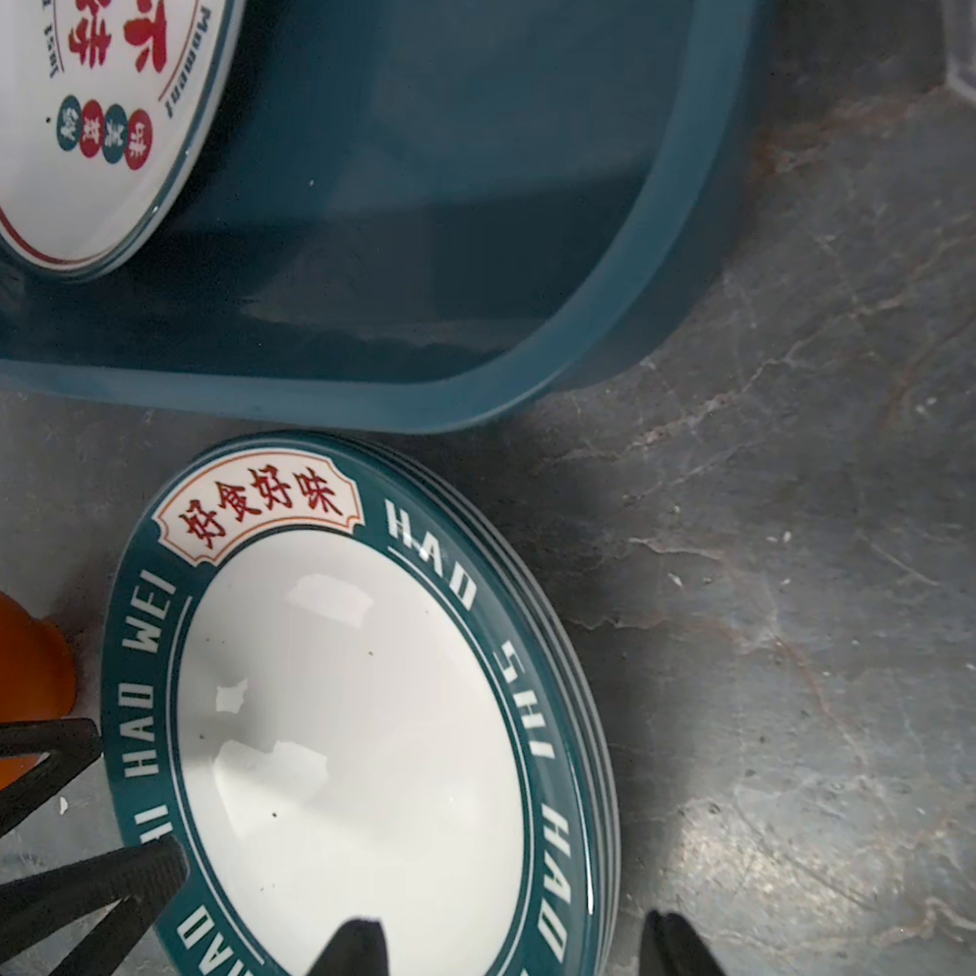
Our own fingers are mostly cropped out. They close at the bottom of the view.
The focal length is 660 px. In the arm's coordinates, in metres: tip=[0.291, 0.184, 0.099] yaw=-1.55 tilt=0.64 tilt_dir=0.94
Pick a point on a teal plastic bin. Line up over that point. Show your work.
Teal plastic bin: at (448, 228)
Spot straight below the gripper: (678, 745)
Offset right in the picture ≈ -0.065 m
Offset up in the picture ≈ 0.130 m
Picture right, in the arm's axes = (cos(yaw), sin(yaw)) = (cos(-1.55), sin(-1.55)) = (0.021, -1.000)
Picture up, in the arm's axes = (-sin(yaw), cos(yaw)) = (1.000, 0.021)
Move = offset right · picture right + offset up · picture up = -0.065 · (0.021, -1.000) + 0.130 · (1.000, 0.021) = (0.129, 0.068) m
Target = tip + move = (0.291, 0.184) + (0.129, 0.068) = (0.420, 0.252) m
Distance to move = √(0.129² + 0.068²) = 0.146 m
Lined up to begin with (within 0.02 m)? 0.146 ≥ 0.02, so no
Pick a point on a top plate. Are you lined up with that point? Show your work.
Top plate: at (82, 73)
Spot straight below the gripper: (678, 745)
Offset right in the picture ≈ -0.220 m
Offset up in the picture ≈ 0.208 m
Picture right, in the arm's axes = (cos(yaw), sin(yaw)) = (cos(-1.55), sin(-1.55)) = (0.021, -1.000)
Picture up, in the arm's axes = (-sin(yaw), cos(yaw)) = (1.000, 0.021)
Move = offset right · picture right + offset up · picture up = -0.220 · (0.021, -1.000) + 0.208 · (1.000, 0.021) = (0.203, 0.224) m
Target = tip + move = (0.291, 0.184) + (0.203, 0.224) = (0.494, 0.408) m
Distance to move = √(0.203² + 0.224²) = 0.302 m
Lined up (within 0.02 m)? 0.302 ≥ 0.02, so no
